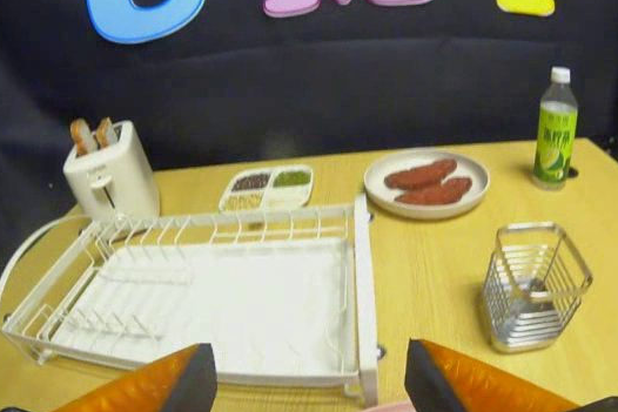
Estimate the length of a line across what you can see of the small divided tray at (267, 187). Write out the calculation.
True size: about 15.5 cm
Edges: (226, 188), (312, 186)
Apparent size = sqrt((312 - 226)^2 + (188 - 186)^2) = 86 px
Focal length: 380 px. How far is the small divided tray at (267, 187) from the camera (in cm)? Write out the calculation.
Distance = focal length * true size / apparent size = 380 * 15.5 / 86 = 68.5 cm
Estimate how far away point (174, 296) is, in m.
0.444
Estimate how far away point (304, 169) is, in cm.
69.5
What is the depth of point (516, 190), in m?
0.572
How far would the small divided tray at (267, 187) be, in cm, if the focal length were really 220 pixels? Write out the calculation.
Distance = focal length * true size / apparent size = 220 * 15.5 / 86 = 39.7 cm
